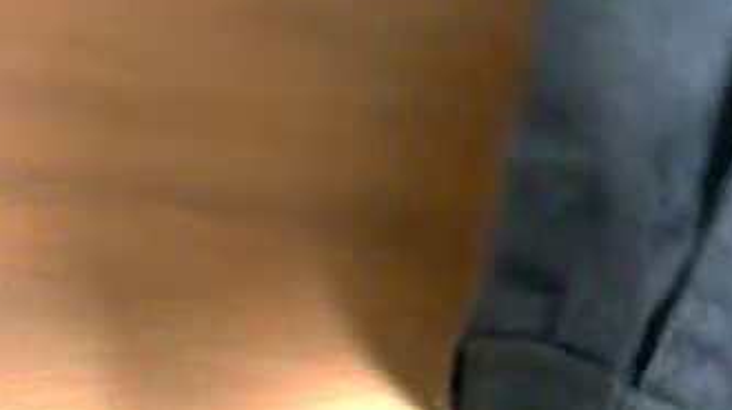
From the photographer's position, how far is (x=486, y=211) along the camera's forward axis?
0.154 meters

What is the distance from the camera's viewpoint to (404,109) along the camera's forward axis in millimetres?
152

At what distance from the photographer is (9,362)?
0.142 metres

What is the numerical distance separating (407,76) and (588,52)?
0.136 feet

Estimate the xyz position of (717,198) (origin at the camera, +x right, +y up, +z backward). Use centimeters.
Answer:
(8.5, 0.2, -16.4)

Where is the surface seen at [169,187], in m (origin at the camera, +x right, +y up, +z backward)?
(-0.036, 0.003, -0.147)

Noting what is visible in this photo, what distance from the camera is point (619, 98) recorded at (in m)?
0.161

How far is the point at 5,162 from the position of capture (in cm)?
14.4

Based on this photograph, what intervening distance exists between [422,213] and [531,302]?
0.108ft

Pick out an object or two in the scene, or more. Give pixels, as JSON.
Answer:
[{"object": "stitched hem", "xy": [529, 395]}]

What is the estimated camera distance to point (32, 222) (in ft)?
0.472

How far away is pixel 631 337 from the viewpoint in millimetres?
163

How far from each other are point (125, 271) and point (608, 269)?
10.3 cm

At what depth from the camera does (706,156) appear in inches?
6.45

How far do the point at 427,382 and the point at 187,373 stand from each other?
0.154ft
